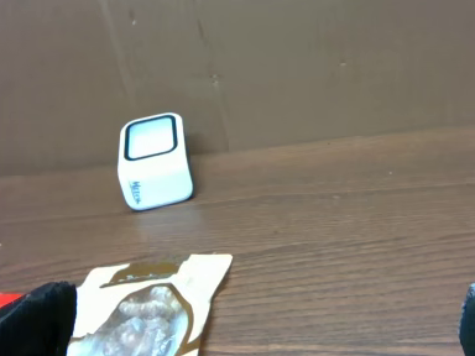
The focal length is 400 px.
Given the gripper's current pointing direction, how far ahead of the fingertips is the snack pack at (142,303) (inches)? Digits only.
7.2

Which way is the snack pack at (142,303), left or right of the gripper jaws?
left

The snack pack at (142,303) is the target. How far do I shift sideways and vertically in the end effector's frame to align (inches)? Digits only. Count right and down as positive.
(-4.1, 7.0)

